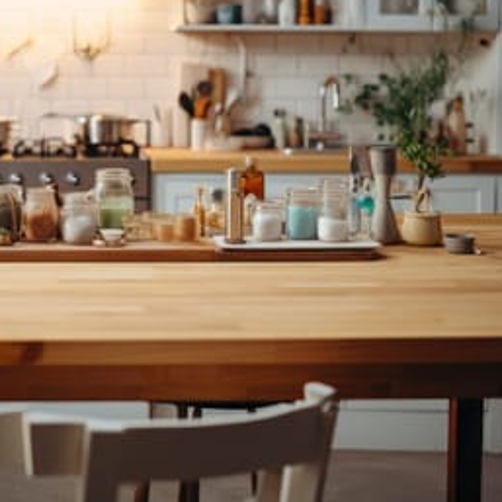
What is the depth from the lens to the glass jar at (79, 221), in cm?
294.5
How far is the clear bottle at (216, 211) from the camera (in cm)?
316.0
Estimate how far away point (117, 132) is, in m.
5.250
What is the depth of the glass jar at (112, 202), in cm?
304.1
